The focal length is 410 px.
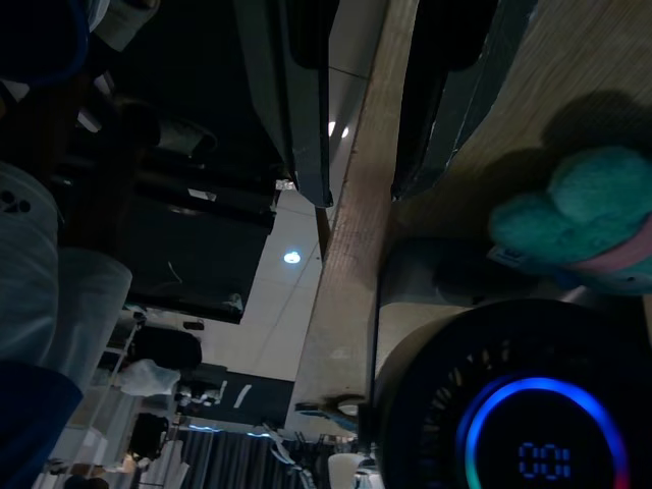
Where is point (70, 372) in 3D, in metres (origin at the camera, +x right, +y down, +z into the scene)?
(-0.418, 0.205, 0.668)

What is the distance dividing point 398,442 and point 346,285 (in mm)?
130

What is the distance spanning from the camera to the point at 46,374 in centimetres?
60.7

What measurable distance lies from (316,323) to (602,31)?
27.4 cm

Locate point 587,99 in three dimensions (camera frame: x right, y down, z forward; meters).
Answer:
(0.094, -0.053, 0.147)

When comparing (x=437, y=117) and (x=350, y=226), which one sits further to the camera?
(x=350, y=226)

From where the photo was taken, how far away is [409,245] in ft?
0.75

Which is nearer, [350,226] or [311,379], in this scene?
[350,226]

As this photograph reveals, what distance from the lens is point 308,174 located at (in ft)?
0.30

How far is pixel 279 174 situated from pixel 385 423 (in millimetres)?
1134

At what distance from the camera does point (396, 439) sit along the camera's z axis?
0.529 feet

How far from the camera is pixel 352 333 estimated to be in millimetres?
355

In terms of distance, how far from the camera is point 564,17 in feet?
0.41

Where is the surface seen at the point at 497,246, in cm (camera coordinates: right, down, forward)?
(7.7, -0.1, 18.2)

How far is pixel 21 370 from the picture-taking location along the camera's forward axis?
56.7 centimetres

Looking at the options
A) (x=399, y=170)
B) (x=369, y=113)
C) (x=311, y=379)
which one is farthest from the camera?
(x=311, y=379)

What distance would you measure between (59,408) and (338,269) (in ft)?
1.98

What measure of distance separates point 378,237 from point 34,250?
61.7cm

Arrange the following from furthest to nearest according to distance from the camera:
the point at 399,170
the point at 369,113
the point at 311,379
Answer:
1. the point at 311,379
2. the point at 369,113
3. the point at 399,170

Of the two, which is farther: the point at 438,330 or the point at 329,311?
the point at 329,311

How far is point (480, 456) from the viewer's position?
0.16 metres

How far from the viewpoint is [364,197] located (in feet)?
0.66
